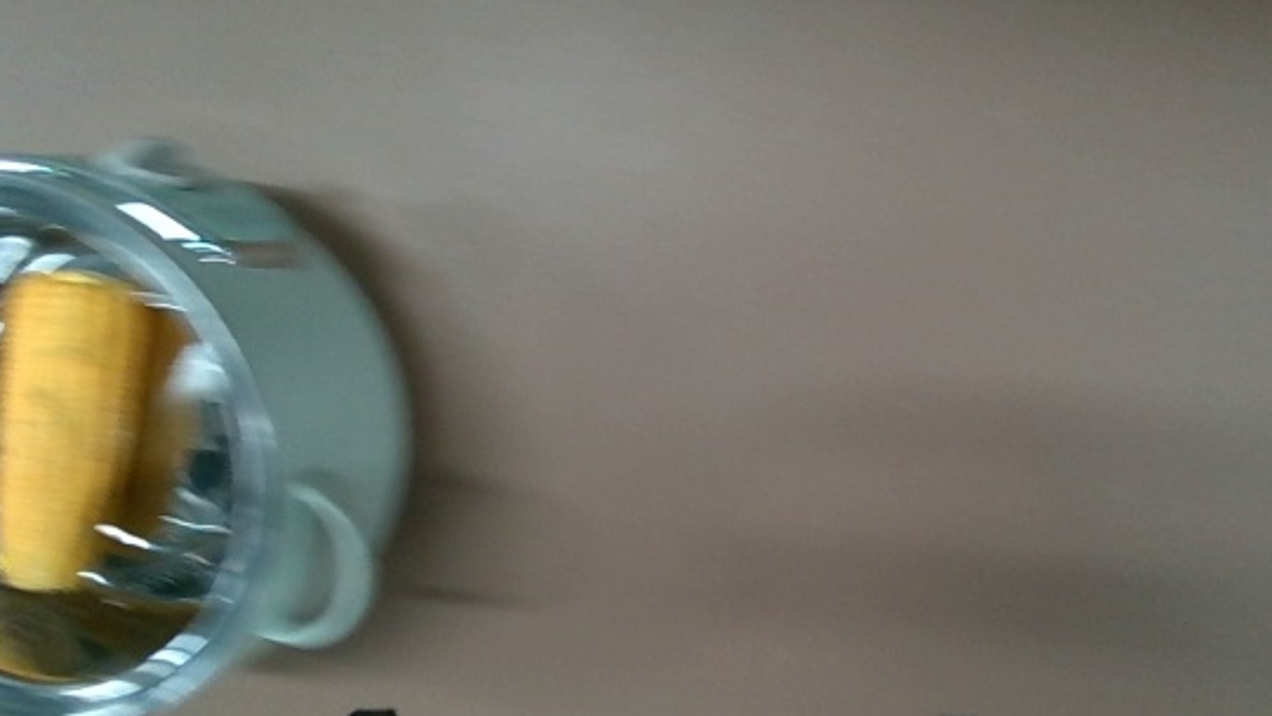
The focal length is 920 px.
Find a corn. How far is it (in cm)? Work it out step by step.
Pixel: (74, 349)
Opposite edges: (44, 589), (82, 273)
Size in pixels = √((82 − 44)² + (589 − 273)²) = 318 px
True size ≈ 14.4 cm
Distance = focal length × true size / size in pixels = 920 × 14.4 / 318 = 41.7 cm
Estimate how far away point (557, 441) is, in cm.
48.7
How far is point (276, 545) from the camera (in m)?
0.376
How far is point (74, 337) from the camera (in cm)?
38.9
